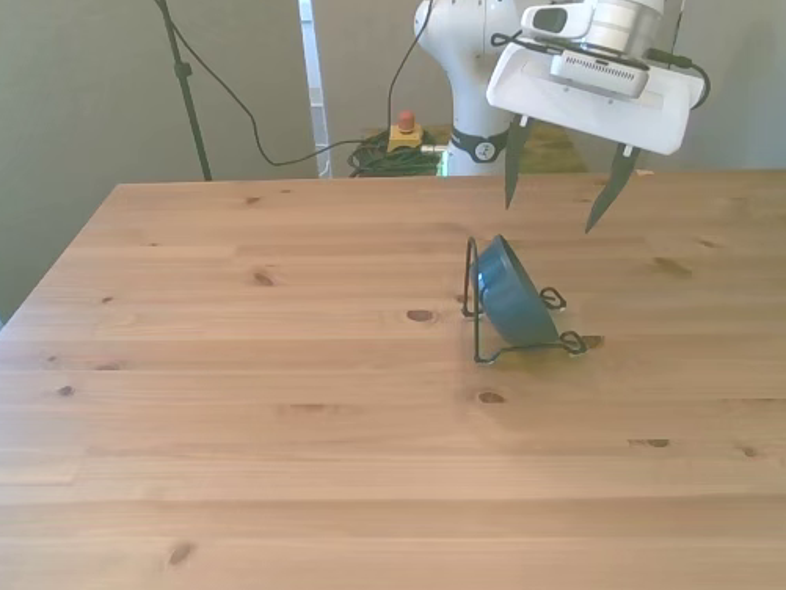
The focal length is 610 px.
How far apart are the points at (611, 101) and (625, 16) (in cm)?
8.0
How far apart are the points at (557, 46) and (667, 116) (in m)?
0.126
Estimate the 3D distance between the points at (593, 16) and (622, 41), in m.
0.035
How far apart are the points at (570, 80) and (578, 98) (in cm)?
1.9
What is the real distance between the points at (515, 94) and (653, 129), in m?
0.138
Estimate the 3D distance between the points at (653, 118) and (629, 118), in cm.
2.1
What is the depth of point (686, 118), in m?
0.587
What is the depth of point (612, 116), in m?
0.604
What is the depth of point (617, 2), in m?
0.564
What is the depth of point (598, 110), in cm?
60.7
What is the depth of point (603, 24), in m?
0.571
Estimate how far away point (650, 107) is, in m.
0.594
